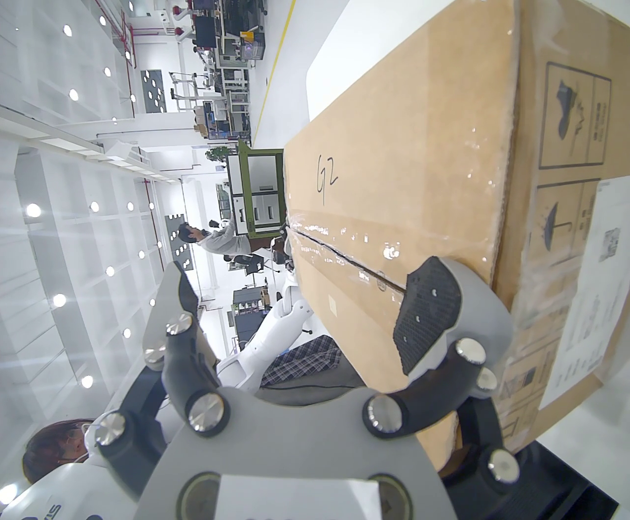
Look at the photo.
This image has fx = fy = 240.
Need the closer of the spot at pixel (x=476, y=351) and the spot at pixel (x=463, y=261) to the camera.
the spot at pixel (x=476, y=351)
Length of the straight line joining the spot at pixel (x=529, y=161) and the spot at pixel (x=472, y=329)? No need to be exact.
55 mm
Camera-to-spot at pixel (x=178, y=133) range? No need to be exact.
5843 mm
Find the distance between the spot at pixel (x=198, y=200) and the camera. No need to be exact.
6516 mm
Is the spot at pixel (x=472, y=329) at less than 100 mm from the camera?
yes
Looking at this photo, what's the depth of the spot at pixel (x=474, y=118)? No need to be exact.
80 mm
